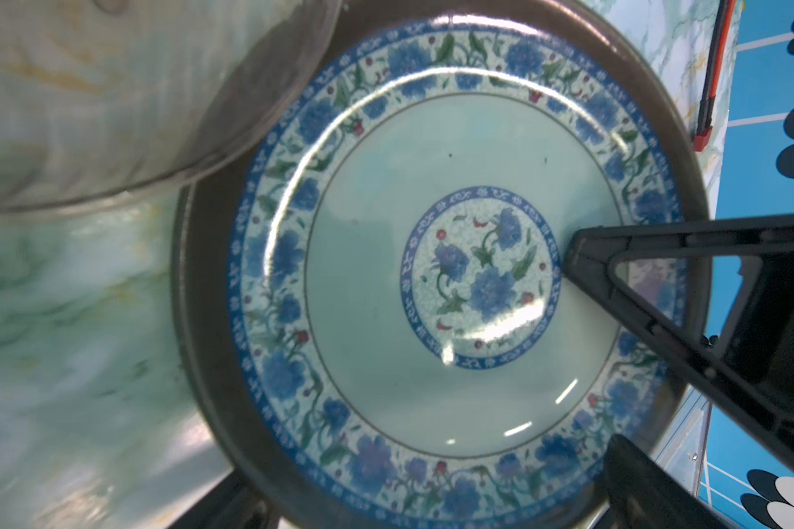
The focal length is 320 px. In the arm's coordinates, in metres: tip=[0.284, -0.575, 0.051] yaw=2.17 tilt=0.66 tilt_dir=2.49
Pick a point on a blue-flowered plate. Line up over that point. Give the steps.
Blue-flowered plate: at (443, 382)
Spot straight below the gripper: (389, 392)
Error right in the picture ~ 0.012 m
Error up in the picture ~ 0.009 m
Picture right, in the arm's axes = (cos(yaw), sin(yaw)) = (cos(2.17), sin(2.17)) = (-0.564, 0.826)
Picture up, in the arm's axes = (-sin(yaw), cos(yaw)) = (-0.826, -0.564)
Move = error right * picture right + error up * picture up = 0.012 * (-0.564, 0.826) + 0.009 * (-0.826, -0.564) = (-0.014, 0.005) m
Target = tip + move = (0.284, -0.575) + (-0.014, 0.005) = (0.270, -0.570) m
Length of the move = sqrt((-0.014)**2 + 0.005**2) = 0.015 m
Lined up already (within 0.02 m)? 0.015 < 0.02, so yes
